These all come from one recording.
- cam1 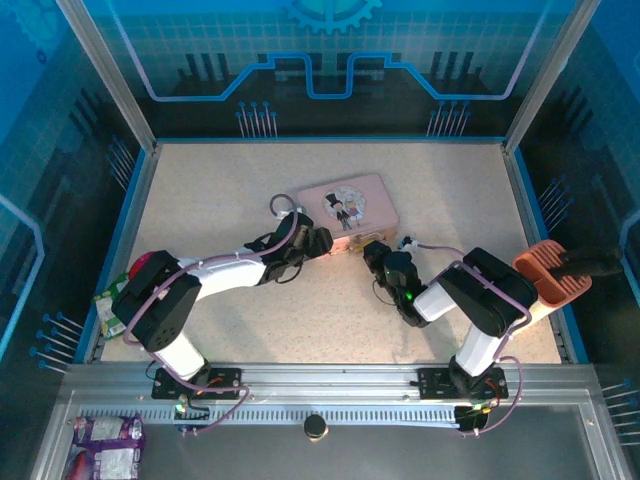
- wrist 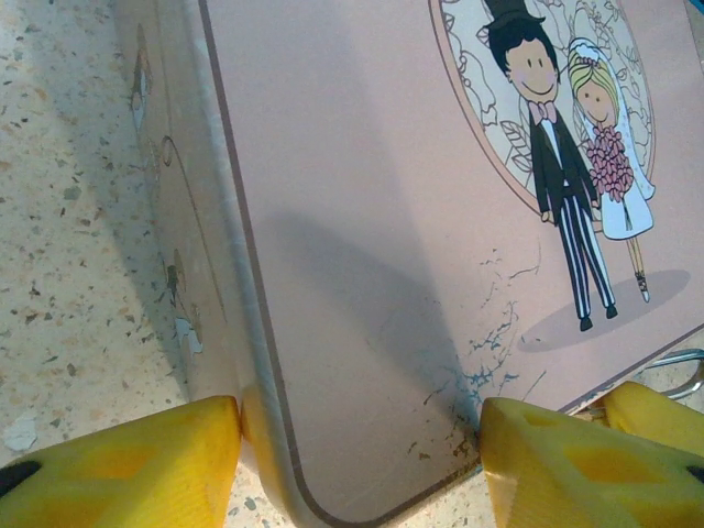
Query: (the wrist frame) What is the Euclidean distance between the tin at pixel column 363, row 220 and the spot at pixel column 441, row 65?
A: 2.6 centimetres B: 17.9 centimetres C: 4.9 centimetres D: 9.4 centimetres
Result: C
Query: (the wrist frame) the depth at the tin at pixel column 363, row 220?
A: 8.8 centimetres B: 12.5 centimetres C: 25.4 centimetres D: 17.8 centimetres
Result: A
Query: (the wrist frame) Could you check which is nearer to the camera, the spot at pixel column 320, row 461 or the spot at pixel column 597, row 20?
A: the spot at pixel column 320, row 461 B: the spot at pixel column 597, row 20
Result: A
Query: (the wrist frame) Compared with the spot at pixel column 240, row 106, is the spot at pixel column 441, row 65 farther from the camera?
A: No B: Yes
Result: B
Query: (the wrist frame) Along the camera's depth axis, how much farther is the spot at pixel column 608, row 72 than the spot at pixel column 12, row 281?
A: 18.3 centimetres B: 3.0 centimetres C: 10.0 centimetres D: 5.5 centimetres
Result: B
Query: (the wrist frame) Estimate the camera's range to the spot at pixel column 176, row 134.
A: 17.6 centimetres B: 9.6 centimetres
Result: B
